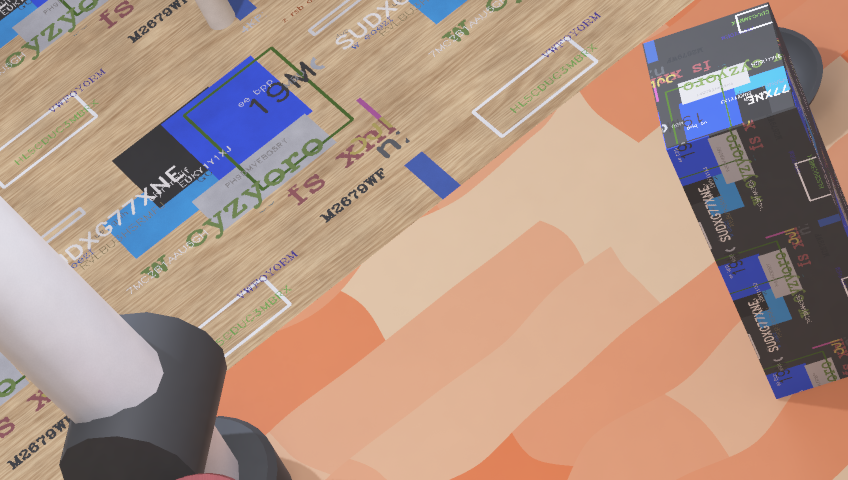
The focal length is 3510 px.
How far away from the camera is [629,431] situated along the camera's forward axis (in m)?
1.88

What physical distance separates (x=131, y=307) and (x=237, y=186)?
15.6 centimetres

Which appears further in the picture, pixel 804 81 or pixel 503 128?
pixel 503 128

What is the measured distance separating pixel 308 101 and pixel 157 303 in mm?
254

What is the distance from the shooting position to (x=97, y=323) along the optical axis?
1.80 m

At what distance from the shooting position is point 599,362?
1.92m

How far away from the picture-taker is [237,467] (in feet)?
6.26

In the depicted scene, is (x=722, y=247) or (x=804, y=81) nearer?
(x=722, y=247)

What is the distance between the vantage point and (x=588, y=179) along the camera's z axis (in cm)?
200.6

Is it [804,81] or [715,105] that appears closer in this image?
[715,105]

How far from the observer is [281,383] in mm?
1987

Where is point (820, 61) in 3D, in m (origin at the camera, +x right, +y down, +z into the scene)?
(0.223, -0.101, 1.975)

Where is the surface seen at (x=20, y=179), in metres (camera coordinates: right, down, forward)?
(-0.390, -0.058, 3.390)

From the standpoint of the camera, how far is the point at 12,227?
175.6cm

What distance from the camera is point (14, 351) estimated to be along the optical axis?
1.79 meters

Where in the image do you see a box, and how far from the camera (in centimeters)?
(759,189), 173.9 centimeters

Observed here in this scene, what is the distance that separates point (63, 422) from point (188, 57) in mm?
437

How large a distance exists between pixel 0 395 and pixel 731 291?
152.8cm
